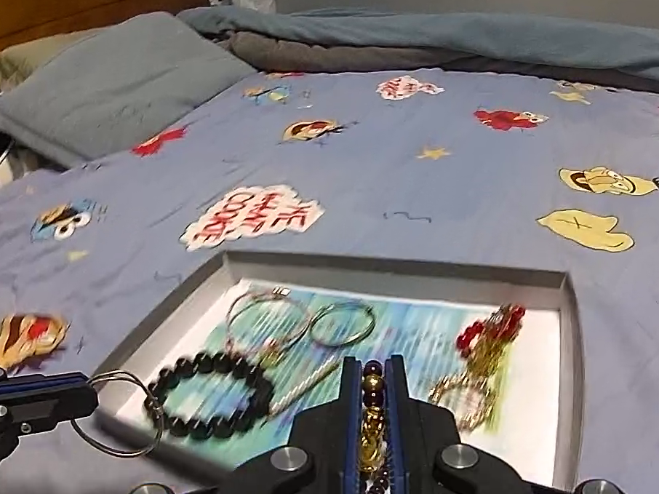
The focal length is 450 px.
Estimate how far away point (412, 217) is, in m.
0.457
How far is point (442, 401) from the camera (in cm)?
25.6
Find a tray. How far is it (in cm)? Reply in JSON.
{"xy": [572, 368], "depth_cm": 23.3}
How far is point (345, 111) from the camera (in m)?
0.824
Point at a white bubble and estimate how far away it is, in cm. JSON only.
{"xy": [254, 215], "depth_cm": 49.4}
